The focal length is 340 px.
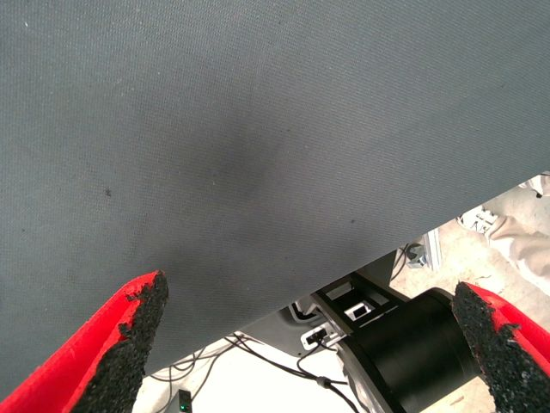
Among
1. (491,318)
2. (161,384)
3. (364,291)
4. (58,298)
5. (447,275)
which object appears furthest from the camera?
(447,275)

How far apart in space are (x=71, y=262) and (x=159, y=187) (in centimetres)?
4.4

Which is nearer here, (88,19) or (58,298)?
(88,19)

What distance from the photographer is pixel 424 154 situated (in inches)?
6.35

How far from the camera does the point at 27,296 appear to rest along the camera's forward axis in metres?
0.125

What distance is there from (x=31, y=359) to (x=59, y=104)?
0.331ft

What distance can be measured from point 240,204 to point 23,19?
0.091 meters

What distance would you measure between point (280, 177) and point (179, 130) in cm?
4.5

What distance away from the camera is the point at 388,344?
1.372 ft

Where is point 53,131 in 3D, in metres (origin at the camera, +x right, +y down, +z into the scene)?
(-0.076, -0.026, 0.111)

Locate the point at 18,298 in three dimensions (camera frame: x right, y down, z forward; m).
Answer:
(-0.098, 0.033, 0.124)

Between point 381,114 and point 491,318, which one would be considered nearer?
point 491,318

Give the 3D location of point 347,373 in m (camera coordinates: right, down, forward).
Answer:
(0.096, 0.237, 0.479)

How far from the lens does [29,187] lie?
114 mm

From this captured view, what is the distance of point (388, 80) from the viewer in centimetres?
14.3

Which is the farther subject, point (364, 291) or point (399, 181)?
point (364, 291)

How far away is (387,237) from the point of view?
170 millimetres

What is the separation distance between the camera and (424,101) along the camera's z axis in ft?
0.499

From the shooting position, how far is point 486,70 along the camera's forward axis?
6.20 inches

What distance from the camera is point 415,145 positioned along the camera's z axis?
158 mm

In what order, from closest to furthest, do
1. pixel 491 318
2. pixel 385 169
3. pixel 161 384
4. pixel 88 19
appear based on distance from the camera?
pixel 491 318
pixel 88 19
pixel 385 169
pixel 161 384

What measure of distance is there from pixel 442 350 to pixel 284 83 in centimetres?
40.7

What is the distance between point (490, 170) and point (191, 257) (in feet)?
0.523
